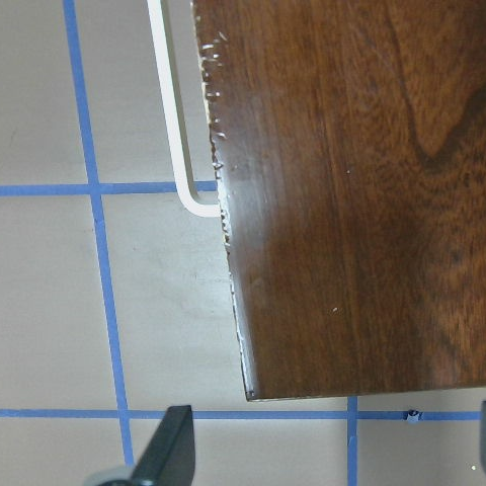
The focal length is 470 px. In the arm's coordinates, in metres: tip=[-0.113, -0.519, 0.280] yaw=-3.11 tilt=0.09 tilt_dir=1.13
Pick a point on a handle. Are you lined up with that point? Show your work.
Handle: pixel (183, 182)
Where the gripper would land: (329, 329)
Error right in the picture: about -0.085 m
Error up in the picture: about 0.072 m
Picture right, in the arm's axes = (cos(yaw), sin(yaw)) = (cos(-3.11), sin(-3.11)) = (-1.000, -0.032)
Picture up, in the arm's axes = (-sin(yaw), cos(yaw)) = (0.032, -1.000)
Move = error right * picture right + error up * picture up = -0.085 * (-1.000, -0.032) + 0.072 * (0.032, -1.000) = (0.087, -0.069) m
New position = tip + move = (-0.113, -0.519) + (0.087, -0.069) = (-0.026, -0.588) m
Distance to move = sqrt(0.087^2 + (-0.069)^2) = 0.111 m
Lined up (within 0.02 m)? 0.111 >= 0.02, so no
